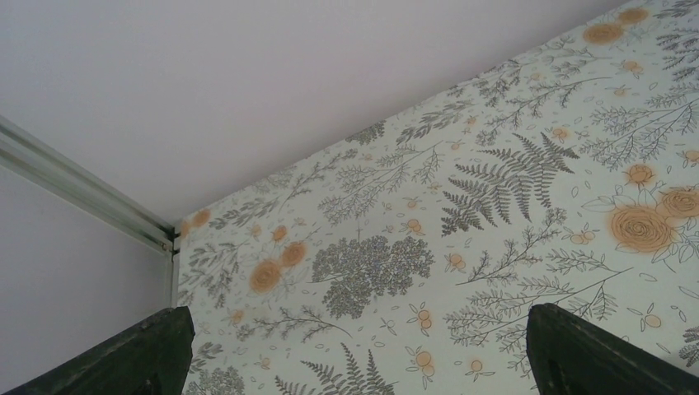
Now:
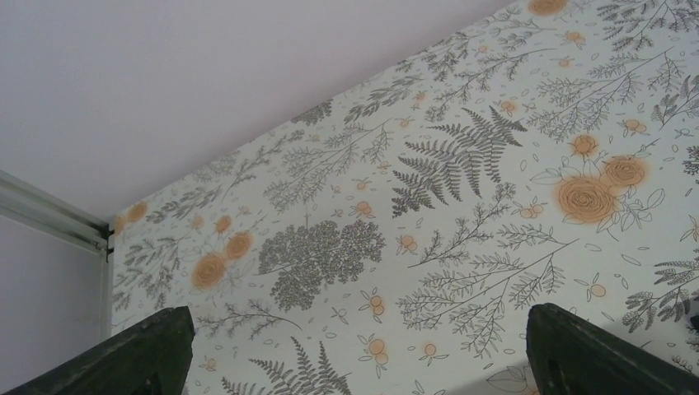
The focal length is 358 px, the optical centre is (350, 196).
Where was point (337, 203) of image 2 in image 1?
[388, 220]
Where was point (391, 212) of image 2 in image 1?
[441, 231]
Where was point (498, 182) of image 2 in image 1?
[548, 207]
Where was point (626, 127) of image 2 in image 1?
[686, 158]
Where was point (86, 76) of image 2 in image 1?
[172, 96]
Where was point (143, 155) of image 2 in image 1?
[210, 166]
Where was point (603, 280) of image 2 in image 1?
[659, 311]
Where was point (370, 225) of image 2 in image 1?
[420, 242]
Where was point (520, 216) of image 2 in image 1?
[571, 241]
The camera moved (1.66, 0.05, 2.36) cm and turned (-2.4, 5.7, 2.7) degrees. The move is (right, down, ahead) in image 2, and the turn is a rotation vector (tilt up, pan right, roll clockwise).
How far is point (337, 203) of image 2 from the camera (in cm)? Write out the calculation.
Same point in image 1: (388, 220)
Lens distortion: small
Without the rotation = (388, 220) rotated by (2.4, -5.7, -2.7) degrees = (353, 204)
Disparity in x = 353 - 337 = 16 px
Pixels from centre = 353 - 350 = 3 px
Depth = (focal length · move right - pixels from centre · move ahead) / disparity = (358 · 1.66 - 3 · 2.36) / 16 = (594.28 - 7.08) / 16 = 587.2 / 16 = 36.7 cm
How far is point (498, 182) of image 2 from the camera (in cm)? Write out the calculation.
Same point in image 1: (548, 207)
Lens distortion: small
Without the rotation = (548, 207) rotated by (2.4, -5.7, -2.7) degrees = (504, 184)
Disparity in x = 504 - 498 = 6 px, too small to triangulate
Depth by eye ≈ 32.9 cm
